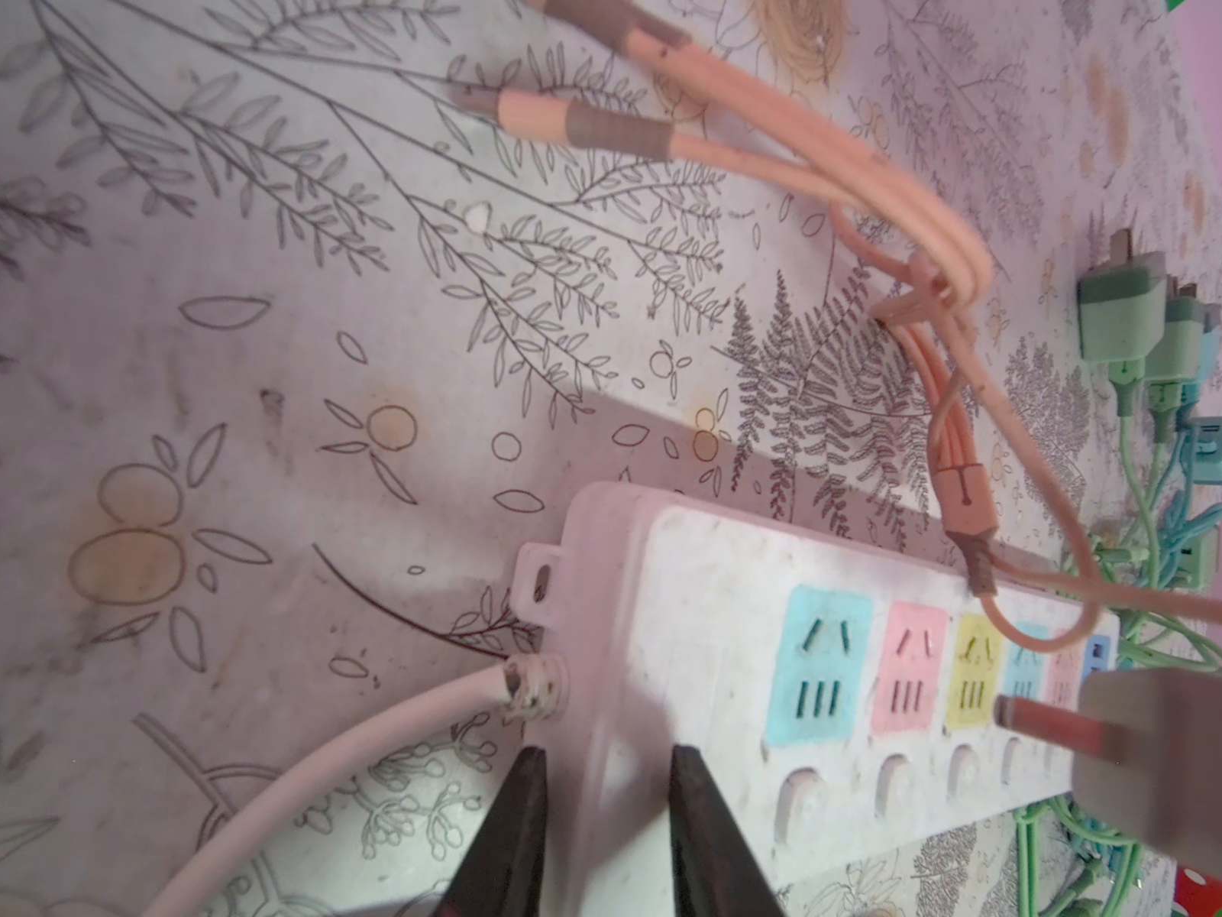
<question>Whats the length of the plug at (1118, 291)
[A] 30 millimetres
[B] 65 millimetres</question>
<answer>B</answer>
<question>How far into the scene is the plug at (1118, 291), counting from the camera?
[A] 557 millimetres
[B] 266 millimetres</question>
<answer>B</answer>
<question>Give me the range from the camera to the white power strip.
[A] 108 millimetres
[B] 24 millimetres
[C] 51 millimetres</question>
<answer>A</answer>
